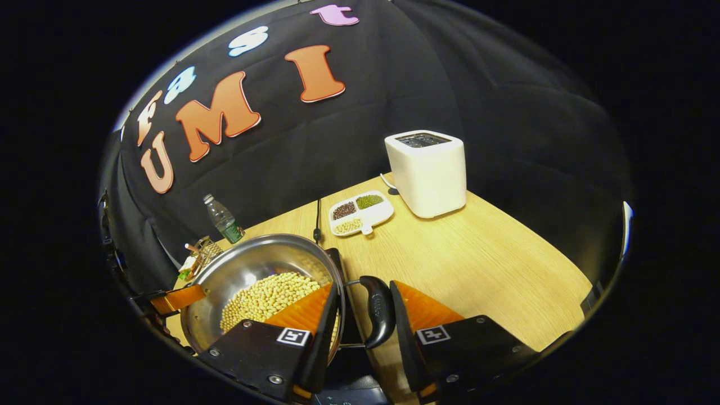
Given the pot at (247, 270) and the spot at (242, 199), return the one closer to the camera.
That would be the pot at (247, 270).
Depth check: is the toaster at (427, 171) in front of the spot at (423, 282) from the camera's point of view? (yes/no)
no
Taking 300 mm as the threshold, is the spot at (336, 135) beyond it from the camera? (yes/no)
yes
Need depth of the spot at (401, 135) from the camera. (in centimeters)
Approximately 41 cm.
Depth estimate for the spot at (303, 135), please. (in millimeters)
Its depth is about 604 mm.
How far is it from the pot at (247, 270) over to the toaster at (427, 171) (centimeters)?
Approximately 36 cm.
